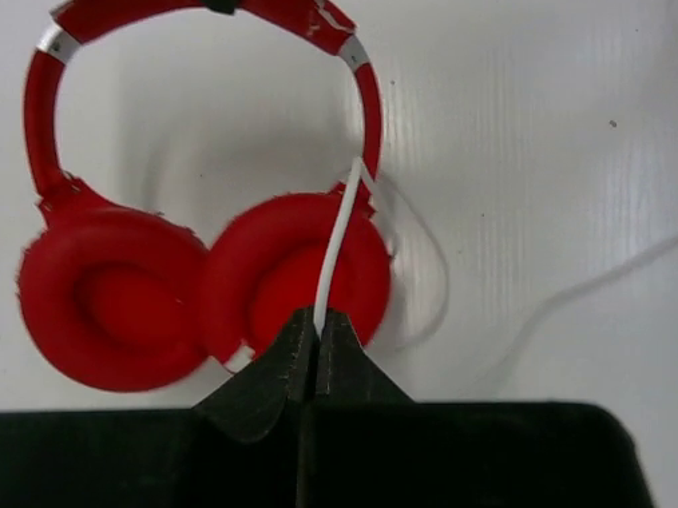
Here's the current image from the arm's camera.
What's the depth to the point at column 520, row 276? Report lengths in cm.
About 31.0 cm.
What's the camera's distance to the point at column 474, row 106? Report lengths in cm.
About 32.8 cm.
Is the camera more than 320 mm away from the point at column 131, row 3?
Nope.
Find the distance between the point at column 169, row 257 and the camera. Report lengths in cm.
About 22.5 cm.
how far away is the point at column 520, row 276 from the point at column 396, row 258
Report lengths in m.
About 0.075 m.
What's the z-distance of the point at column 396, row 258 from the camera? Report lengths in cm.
About 32.2 cm.
